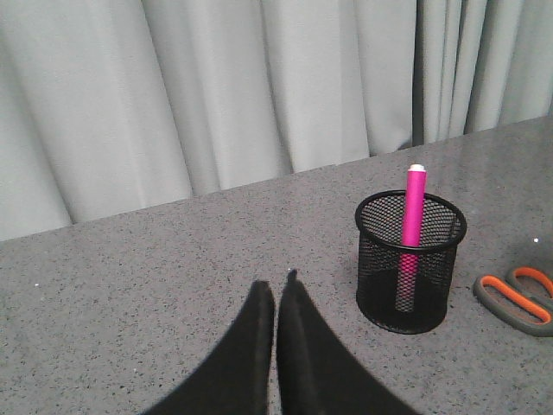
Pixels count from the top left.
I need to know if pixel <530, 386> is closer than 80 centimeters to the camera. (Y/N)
Y
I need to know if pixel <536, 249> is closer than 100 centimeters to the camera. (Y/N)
Y
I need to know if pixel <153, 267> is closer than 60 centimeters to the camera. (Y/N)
Y
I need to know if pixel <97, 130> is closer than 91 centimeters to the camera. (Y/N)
Y
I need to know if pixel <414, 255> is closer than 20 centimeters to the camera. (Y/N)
N
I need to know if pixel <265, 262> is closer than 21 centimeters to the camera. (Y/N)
N
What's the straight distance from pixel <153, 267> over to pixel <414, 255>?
Just about 28.3 centimeters.
